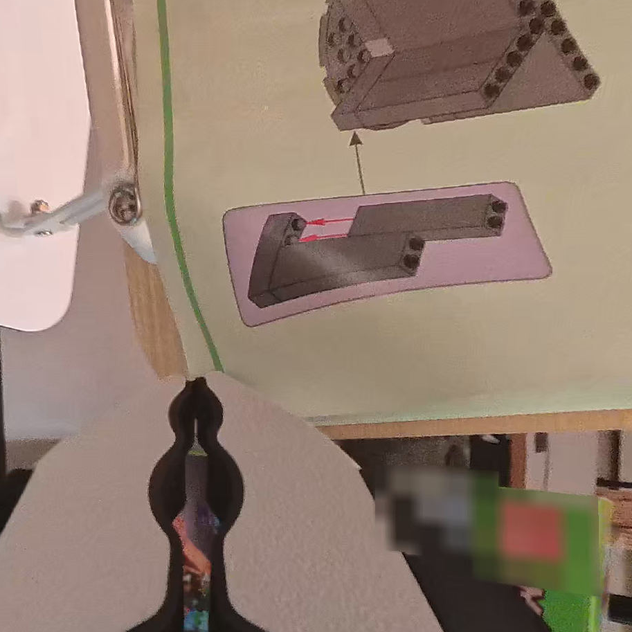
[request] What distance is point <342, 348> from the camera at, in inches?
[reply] Approximately 6.3 inches.
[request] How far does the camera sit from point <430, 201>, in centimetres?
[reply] Approximately 16.0 centimetres.
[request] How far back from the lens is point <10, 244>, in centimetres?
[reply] Approximately 29.4 centimetres.
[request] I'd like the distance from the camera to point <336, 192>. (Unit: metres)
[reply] Approximately 0.162 metres.
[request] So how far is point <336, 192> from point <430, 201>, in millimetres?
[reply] Approximately 24 millimetres.
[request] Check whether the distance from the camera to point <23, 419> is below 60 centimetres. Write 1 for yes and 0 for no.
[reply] 1
